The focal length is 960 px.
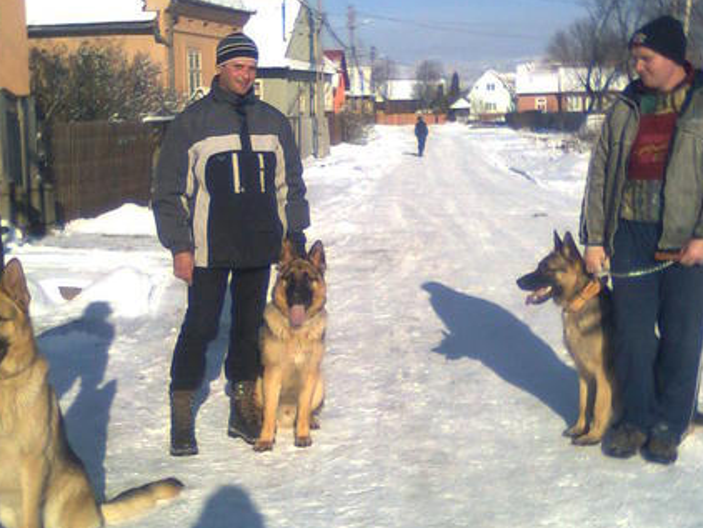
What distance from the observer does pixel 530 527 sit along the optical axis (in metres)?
4.11

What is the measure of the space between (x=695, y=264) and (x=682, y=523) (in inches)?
50.2

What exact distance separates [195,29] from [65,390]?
25817 mm

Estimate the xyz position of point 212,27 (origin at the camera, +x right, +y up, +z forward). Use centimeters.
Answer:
(-457, 773, 3164)

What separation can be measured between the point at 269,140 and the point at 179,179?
53 cm

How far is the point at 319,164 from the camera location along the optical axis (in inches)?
1349

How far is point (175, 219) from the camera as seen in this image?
197 inches

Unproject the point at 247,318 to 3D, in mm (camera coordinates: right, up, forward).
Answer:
(-582, -307, 5333)

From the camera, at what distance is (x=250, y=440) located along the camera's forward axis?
5.25 m

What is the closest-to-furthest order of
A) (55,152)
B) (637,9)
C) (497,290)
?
(497,290) < (55,152) < (637,9)

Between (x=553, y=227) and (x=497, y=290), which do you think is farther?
(x=553, y=227)

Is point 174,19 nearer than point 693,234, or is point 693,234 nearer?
point 693,234

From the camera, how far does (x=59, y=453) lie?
3732 mm

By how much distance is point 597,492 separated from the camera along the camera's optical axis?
14.8 ft

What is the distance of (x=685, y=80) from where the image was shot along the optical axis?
4.80 metres

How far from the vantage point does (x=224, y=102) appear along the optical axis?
16.6 feet

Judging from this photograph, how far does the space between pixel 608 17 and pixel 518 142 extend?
16.6 meters

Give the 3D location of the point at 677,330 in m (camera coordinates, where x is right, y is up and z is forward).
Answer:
(1.60, -0.33, 4.84)

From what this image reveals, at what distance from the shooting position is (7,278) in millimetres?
3516

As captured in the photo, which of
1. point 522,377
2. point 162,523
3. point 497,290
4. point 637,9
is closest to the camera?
point 162,523

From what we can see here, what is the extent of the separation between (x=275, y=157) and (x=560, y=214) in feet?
41.4

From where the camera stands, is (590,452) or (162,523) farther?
(590,452)

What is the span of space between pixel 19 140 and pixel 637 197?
33.1ft
